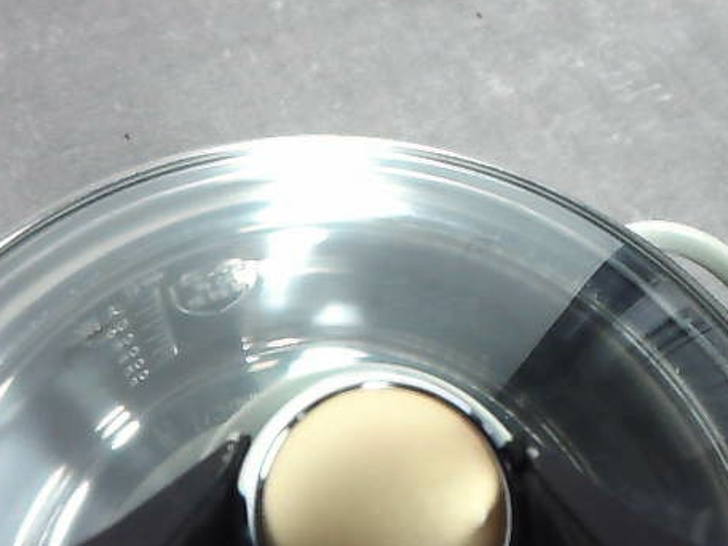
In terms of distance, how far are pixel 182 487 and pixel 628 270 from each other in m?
0.15

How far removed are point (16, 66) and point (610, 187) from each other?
1.082 ft

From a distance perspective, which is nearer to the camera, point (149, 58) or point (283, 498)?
point (283, 498)

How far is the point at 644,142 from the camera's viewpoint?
419 millimetres

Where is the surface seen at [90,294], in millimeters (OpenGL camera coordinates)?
(-76, -6, -203)

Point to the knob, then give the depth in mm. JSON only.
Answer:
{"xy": [382, 510], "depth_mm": 108}

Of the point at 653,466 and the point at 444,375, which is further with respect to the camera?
the point at 444,375

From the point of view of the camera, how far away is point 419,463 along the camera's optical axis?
0.365ft

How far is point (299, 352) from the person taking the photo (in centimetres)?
23.2

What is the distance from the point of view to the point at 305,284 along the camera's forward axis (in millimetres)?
225

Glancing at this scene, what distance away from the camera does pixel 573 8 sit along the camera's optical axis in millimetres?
472

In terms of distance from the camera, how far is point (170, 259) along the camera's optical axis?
0.21m

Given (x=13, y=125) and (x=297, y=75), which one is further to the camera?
(x=297, y=75)

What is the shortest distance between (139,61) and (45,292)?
253 mm

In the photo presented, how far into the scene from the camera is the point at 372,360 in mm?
231

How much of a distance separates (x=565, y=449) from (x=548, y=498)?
13.5 centimetres

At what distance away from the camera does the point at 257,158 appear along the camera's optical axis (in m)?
0.21

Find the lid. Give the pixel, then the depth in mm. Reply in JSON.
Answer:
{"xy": [98, 328], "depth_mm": 208}

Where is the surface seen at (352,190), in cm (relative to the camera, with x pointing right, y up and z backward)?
(-0.4, 2.4, -21.6)
